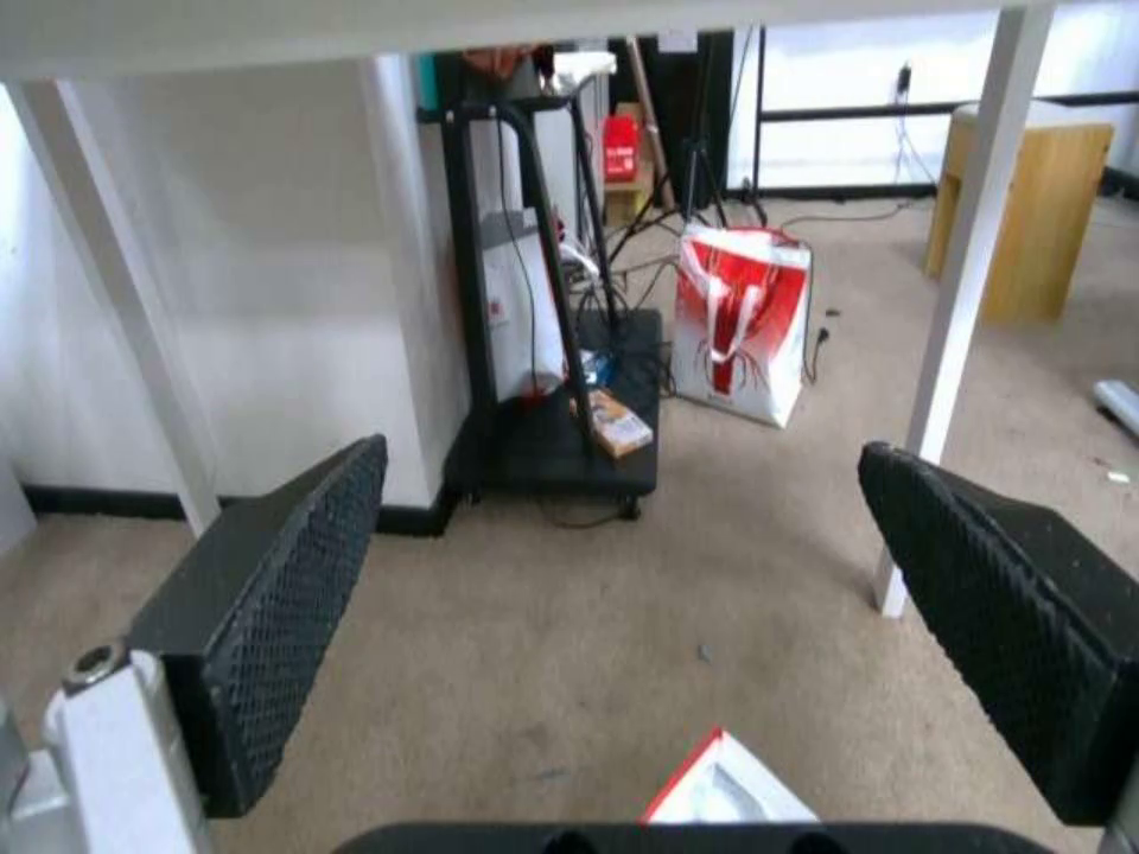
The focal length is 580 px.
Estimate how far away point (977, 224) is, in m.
0.652
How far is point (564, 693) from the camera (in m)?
0.832
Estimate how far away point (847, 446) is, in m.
1.233
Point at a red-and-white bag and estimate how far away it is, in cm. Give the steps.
Position in the image: (745, 276)
Endpoints: (675, 319), (806, 331)
Size in the image = √((806 - 675)² + (331 - 319)²) = 132 px
True size ≈ 28.7 cm
Depth = focal length · true size / size in the image = 580 · 28.7 / 132 = 126.1 cm
